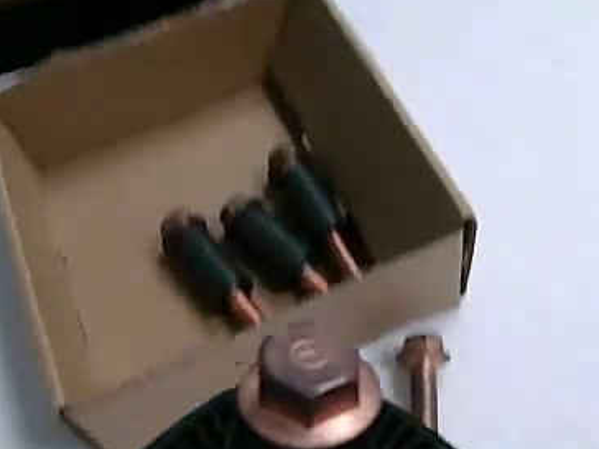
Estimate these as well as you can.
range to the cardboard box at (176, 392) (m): 0.26
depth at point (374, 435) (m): 0.11
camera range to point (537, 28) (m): 0.39
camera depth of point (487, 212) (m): 0.33
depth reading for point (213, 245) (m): 0.31
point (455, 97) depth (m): 0.37
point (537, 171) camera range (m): 0.34
